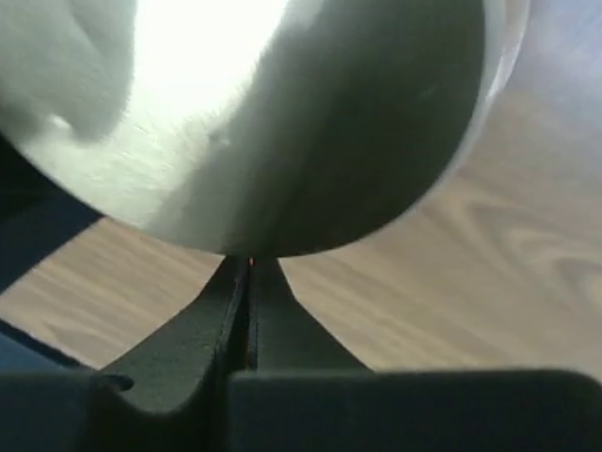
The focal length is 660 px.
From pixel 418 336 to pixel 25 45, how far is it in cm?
16.6

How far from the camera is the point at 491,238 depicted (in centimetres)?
18.5

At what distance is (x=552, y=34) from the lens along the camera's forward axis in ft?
0.458

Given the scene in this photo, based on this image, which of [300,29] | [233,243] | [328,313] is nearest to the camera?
[300,29]

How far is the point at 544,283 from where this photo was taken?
19.2 centimetres

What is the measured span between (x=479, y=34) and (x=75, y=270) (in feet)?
0.688

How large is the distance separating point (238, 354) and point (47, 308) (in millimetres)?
206

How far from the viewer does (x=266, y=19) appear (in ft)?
0.258

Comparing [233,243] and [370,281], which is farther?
[370,281]

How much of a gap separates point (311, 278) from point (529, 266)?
68 mm

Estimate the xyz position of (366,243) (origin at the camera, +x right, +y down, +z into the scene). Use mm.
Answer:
(20, 5, 199)

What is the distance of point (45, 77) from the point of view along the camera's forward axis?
0.311 feet

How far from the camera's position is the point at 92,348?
0.287 m

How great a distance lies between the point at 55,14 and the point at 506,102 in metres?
0.106

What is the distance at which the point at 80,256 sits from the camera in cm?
24.2

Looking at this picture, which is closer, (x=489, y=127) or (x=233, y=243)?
(x=233, y=243)

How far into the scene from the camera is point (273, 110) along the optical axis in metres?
0.087

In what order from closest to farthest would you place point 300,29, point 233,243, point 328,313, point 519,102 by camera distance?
point 300,29
point 233,243
point 519,102
point 328,313

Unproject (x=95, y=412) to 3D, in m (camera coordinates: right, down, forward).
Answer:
(-0.011, 0.010, 0.036)

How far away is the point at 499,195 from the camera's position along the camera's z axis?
0.174m

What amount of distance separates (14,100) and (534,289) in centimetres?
15.2

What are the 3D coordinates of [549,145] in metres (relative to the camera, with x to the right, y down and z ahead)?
(0.060, -0.020, 0.159)

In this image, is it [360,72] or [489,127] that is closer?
[360,72]
